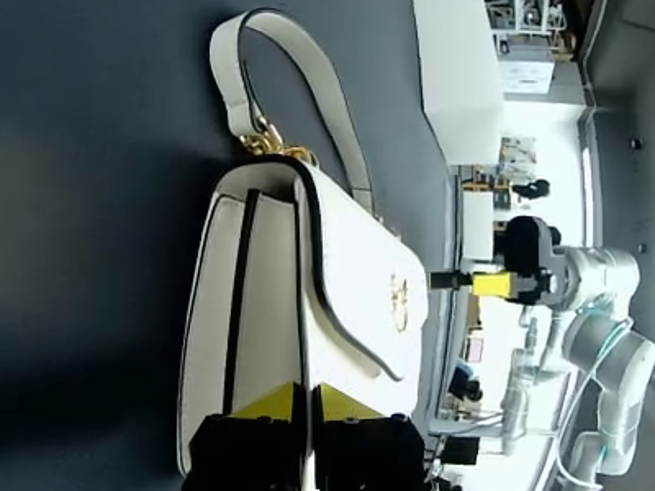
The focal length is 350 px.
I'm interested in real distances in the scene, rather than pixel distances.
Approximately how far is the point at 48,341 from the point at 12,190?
4.6 cm

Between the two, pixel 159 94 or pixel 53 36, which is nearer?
pixel 53 36

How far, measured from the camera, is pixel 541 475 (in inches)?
145.68

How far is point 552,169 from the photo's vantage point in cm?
464.7

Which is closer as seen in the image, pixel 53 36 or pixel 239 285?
pixel 53 36

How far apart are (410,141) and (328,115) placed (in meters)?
0.289

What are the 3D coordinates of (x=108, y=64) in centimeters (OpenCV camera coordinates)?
(-7.3, -6.4, 9.0)

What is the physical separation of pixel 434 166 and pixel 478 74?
0.748ft

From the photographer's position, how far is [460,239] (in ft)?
4.847

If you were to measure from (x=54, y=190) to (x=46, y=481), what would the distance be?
96 mm

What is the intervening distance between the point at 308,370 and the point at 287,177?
71 mm

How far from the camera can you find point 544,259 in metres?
0.387

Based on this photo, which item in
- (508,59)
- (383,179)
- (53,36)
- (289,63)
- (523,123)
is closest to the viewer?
(53,36)

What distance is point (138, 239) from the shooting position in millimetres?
109

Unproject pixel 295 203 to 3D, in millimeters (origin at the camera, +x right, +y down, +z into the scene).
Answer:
(-12, -15, 126)

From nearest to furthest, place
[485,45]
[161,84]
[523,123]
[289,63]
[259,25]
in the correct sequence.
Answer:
1. [161,84]
2. [259,25]
3. [289,63]
4. [485,45]
5. [523,123]

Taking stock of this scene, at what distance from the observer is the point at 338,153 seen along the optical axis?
255mm

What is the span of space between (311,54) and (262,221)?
12.7 centimetres

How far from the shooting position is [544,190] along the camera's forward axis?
4.329m

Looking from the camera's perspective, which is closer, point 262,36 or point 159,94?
point 159,94

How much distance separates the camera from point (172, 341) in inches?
4.82

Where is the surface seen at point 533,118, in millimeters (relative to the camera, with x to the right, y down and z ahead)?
(3448, -2146, 4785)

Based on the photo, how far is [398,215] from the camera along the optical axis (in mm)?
426
